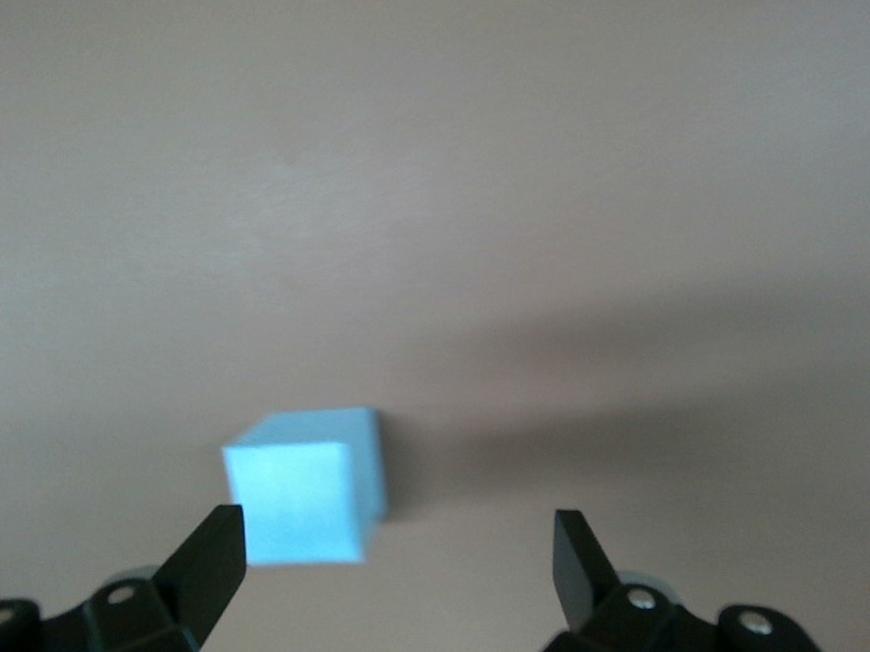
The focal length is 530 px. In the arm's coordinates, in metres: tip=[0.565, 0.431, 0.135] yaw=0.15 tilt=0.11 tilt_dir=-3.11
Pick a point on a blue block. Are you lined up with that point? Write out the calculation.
Blue block: at (306, 469)
Spot straight below the gripper: (443, 407)
Gap right in the picture ≈ -0.058 m
Gap up in the picture ≈ -0.014 m
Picture right, in the arm's axes = (cos(yaw), sin(yaw)) = (cos(0.15), sin(0.15)) = (0.989, 0.149)
Picture up, in the arm's axes = (-sin(yaw), cos(yaw)) = (-0.149, 0.989)
Move = gap right * picture right + gap up * picture up = -0.058 * (0.989, 0.149) + (-0.014) * (-0.149, 0.989) = (-0.055, -0.022) m
Goal = tip + move = (0.565, 0.431) + (-0.055, -0.022) = (0.510, 0.409) m
Distance to move = sqrt((-0.055)^2 + (-0.022)^2) = 0.059 m
Lined up (within 0.02 m)? 0.059 >= 0.02, so no
